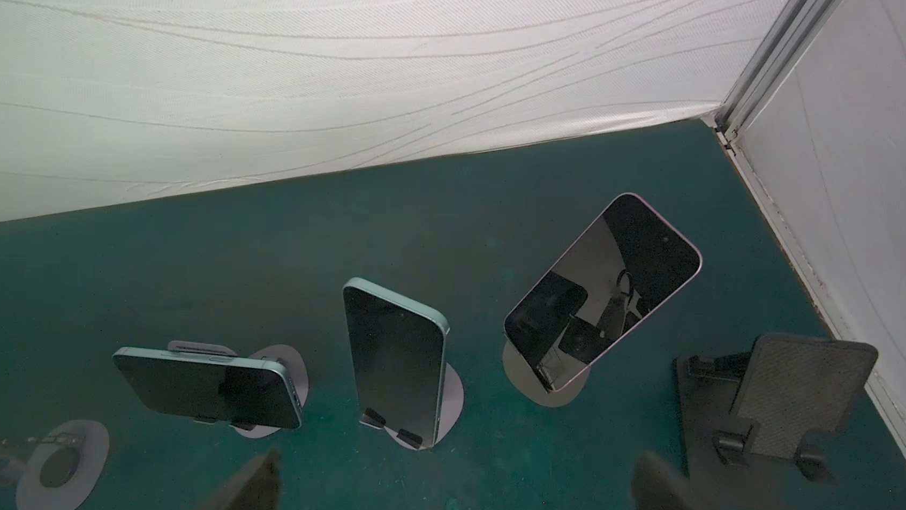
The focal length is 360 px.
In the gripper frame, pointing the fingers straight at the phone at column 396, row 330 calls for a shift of 0.03 meters to the left and 0.04 meters down.
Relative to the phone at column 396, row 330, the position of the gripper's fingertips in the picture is lower.
